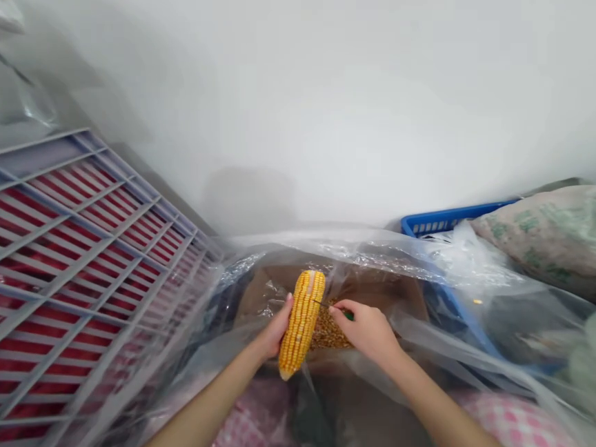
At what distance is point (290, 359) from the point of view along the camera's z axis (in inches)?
13.18

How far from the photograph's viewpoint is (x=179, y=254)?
0.485 metres

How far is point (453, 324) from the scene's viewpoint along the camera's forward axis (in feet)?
1.095

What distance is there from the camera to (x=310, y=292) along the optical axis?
39.0 centimetres

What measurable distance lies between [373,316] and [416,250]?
0.288 m

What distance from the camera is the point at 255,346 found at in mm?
343

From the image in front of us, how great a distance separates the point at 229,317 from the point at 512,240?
70.7 centimetres

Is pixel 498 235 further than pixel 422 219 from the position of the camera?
No

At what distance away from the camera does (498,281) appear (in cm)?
34.0

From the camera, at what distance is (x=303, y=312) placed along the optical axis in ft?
1.217

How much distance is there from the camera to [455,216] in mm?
573

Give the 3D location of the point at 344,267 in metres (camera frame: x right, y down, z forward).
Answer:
(0.133, 0.163, 0.585)

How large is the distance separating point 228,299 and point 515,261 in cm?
69.4

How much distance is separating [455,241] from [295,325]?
42.5 centimetres

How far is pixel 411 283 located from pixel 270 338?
40.3 cm

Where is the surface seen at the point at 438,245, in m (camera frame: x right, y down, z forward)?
(0.331, 0.069, 0.463)

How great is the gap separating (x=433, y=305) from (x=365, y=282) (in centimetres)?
20.9

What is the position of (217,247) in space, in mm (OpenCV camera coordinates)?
(-210, 86, 623)

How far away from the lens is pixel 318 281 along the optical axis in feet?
1.327
